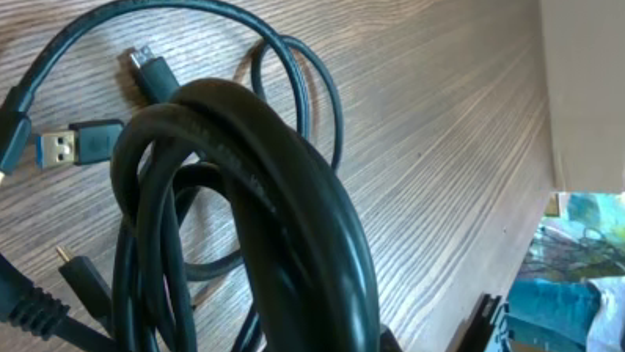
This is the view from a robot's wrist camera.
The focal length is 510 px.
Question: What's the depth to point (470, 305)? I need it in cm.
Answer: 56.2 cm.

Question: Camera distance of point (142, 150)? I need it in cm.
Answer: 10.7 cm.

Question: Using depth, how far is point (215, 282) from point (142, 150)? I need it in cm.
Answer: 17.0 cm.

Question: How far is it from point (297, 153) over to point (127, 41)? I need it in cm.
Answer: 17.4 cm.

Question: Is it point (127, 41) or point (159, 197) that's farther from the camera?
Answer: Point (127, 41).

